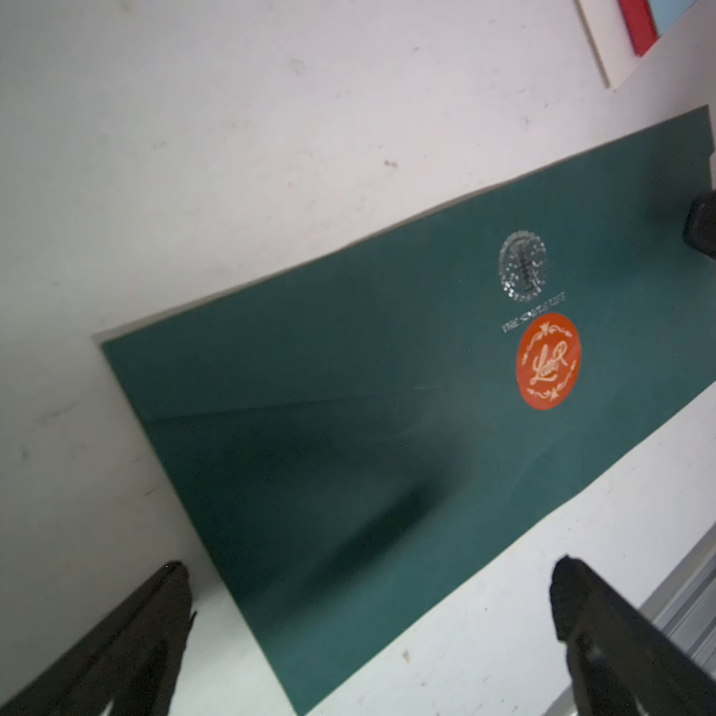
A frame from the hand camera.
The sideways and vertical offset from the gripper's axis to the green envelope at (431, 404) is 15 millimeters to the right and 22 millimeters up.
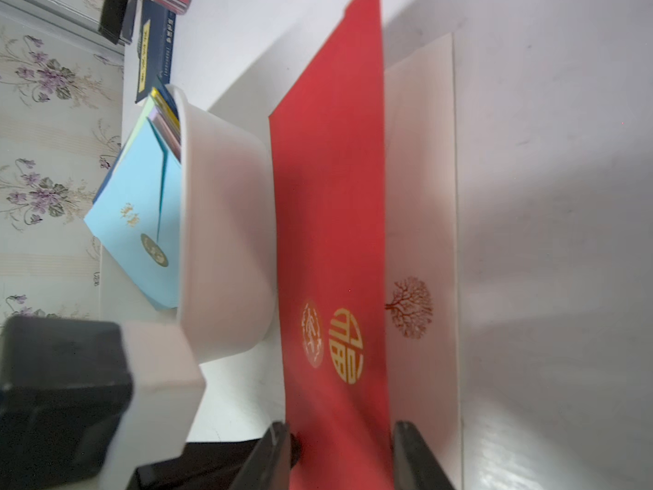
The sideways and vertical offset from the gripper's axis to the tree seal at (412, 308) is 33 millimeters to the right and 12 millimeters up.
